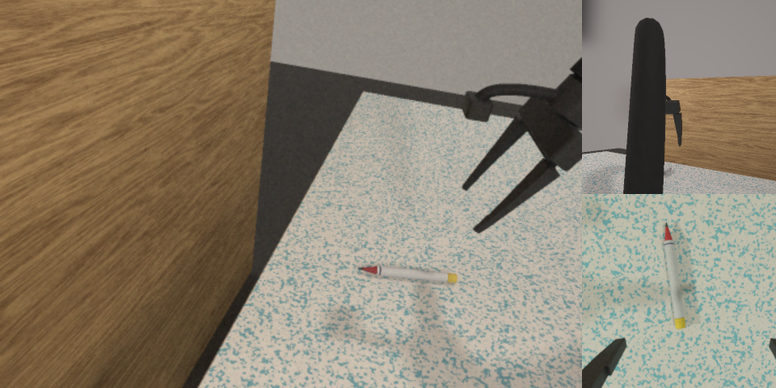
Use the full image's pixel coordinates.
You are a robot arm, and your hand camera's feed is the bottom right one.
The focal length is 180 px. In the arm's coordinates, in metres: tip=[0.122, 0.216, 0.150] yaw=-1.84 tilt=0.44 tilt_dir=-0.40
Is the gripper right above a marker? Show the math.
Marker: at (674, 279)
Where the gripper would land: (692, 321)
Gap right in the image ≈ -0.023 m
Gap up in the image ≈ 0.055 m
Image right, in the arm's axes = (cos(yaw), sin(yaw)) = (cos(-1.84), sin(-1.84)) = (-0.266, -0.964)
Image up, in the arm's axes = (-sin(yaw), cos(yaw)) = (0.964, -0.266)
Move = gap right × image right + gap up × image up = -0.023 × (-0.266, -0.964) + 0.055 × (0.964, -0.266) = (0.059, 0.008) m
Goal = tip + move = (0.122, 0.216) + (0.059, 0.008) = (0.181, 0.224) m
Distance to move = √(0.059² + 0.008²) = 0.060 m
Lined up (within 0.02 m)? 0.060 ≥ 0.02, so no
